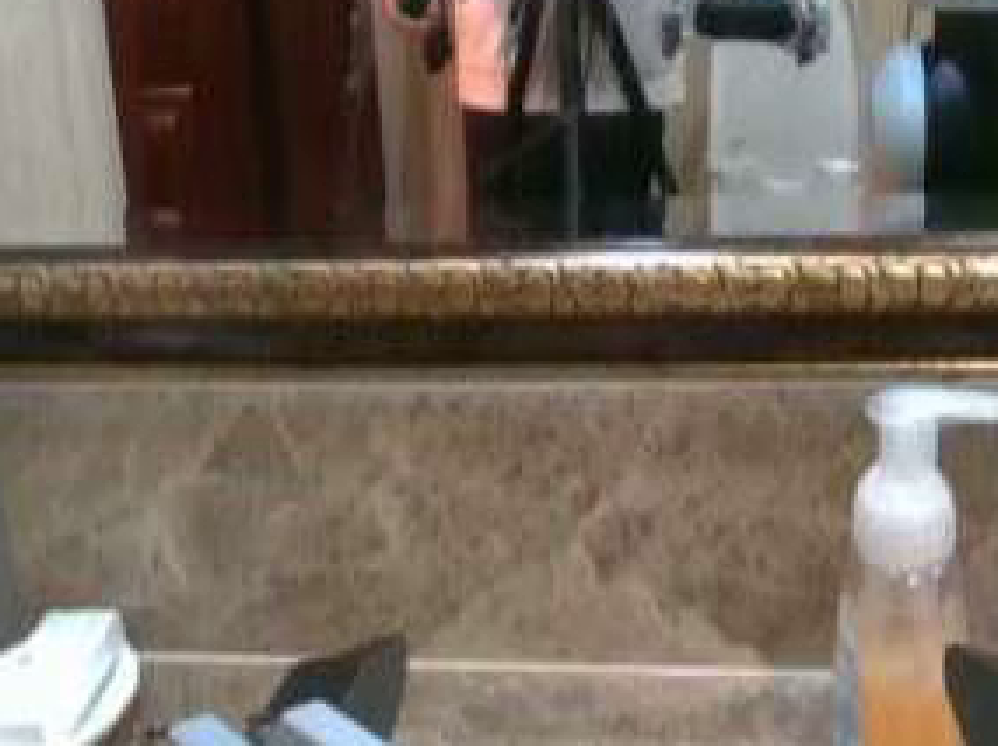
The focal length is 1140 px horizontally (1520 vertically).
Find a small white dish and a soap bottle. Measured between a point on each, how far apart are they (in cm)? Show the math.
Small white dish: pixel (36, 698), depth ≈ 55.6 cm
Soap bottle: pixel (908, 618), depth ≈ 46.8 cm
Difference across the image ≈ 40.8 cm
Depth difference = 55.6 − 46.8 = 8.8 cm
Distance = √(difference across the image² + depth difference²) = √(40.8² + 8.8²) = 41.7 cm
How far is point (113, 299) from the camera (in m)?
0.557
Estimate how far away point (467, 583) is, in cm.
59.7
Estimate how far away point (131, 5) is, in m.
1.891
